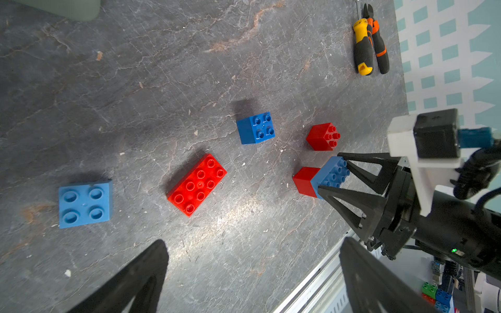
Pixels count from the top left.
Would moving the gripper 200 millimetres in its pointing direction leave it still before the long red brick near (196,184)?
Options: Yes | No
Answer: No
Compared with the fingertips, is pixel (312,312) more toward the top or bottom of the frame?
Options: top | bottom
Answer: bottom
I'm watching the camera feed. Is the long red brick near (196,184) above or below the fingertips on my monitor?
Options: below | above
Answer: above
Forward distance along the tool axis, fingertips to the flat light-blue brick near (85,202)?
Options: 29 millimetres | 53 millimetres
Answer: 53 millimetres
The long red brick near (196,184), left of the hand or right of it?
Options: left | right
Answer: left
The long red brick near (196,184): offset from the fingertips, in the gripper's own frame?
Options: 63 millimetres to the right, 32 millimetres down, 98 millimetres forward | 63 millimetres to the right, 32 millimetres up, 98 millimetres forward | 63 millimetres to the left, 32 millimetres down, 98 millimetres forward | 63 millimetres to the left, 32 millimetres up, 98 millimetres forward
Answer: 63 millimetres to the left, 32 millimetres down, 98 millimetres forward
